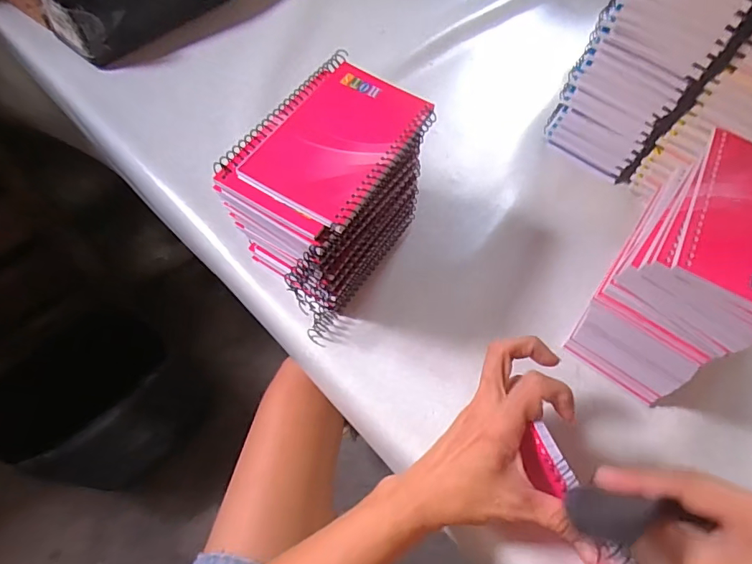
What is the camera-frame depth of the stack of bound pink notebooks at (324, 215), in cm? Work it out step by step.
Edges: (393, 85), (259, 264)
Physical size across the line of sight ≈ 17.8 cm
Apparent size = √((393 - 259)² + (264 - 85)²) = 224 px
Focal length ≈ 480 px
Depth = focal length × physical size / apparent size = 480 × 17.8 / 224 = 38.1 cm
